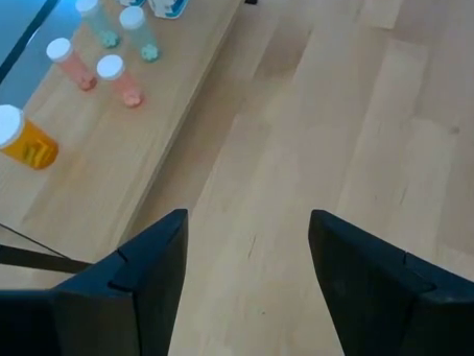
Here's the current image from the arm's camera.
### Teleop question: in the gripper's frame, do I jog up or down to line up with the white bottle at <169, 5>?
up

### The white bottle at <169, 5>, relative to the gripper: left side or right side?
left

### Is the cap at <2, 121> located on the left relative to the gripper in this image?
Yes.

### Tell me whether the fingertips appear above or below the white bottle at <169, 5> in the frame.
Below.

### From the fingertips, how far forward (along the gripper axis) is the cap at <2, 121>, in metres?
0.219

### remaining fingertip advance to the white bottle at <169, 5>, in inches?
13.6

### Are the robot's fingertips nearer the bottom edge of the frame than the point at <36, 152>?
Yes.

